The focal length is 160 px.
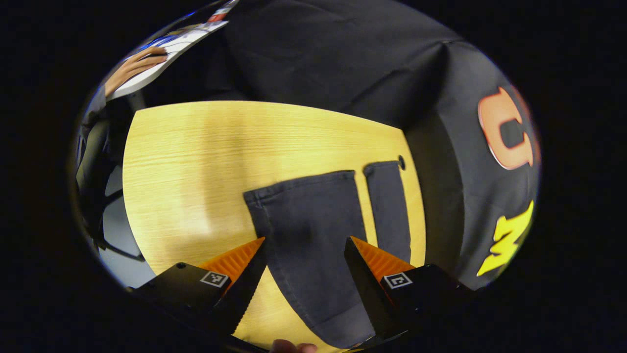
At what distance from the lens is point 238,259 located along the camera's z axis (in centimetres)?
9.4

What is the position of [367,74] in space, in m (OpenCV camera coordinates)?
(0.217, -0.472, 0.460)

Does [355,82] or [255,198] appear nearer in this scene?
[255,198]

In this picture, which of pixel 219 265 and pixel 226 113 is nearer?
pixel 219 265

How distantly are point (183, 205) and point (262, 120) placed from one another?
0.17 m

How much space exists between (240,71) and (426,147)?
0.85m

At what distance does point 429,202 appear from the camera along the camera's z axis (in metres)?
0.49

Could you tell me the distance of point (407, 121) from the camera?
0.52m

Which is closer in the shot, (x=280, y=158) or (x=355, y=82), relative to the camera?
(x=280, y=158)

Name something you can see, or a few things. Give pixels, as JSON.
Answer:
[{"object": "light wooden table", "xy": [196, 157]}]

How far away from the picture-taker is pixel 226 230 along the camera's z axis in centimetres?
15.4

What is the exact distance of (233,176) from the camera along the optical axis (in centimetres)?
17.2

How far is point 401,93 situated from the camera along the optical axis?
0.48 metres

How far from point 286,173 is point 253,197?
6.0 centimetres

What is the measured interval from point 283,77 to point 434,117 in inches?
24.37

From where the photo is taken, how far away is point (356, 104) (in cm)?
62.6

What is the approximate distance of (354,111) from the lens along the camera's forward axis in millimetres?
664

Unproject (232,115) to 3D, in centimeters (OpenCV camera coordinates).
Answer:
(-11.0, -9.9, 17.9)
